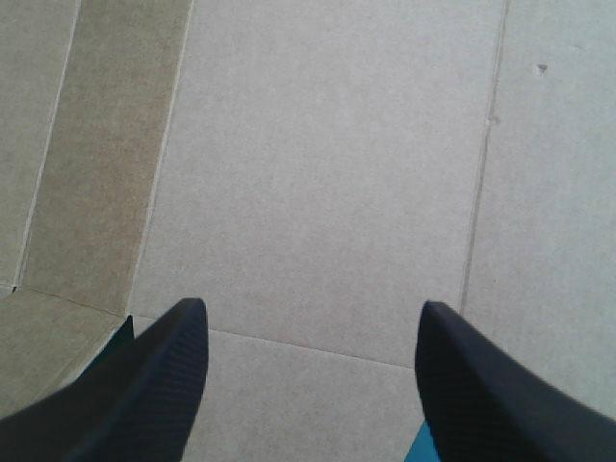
From the look of it, the point at (56,257) is 0.303 m from the camera.
The camera's distance to the point at (272,55) comes out to 0.302 m.
From where the picture was taken, the point at (464,234) is about 0.271 m away.
The point at (192,95) is at a depth of 0.305 m.
The range from the camera to the point at (245,39) is 0.306 m.
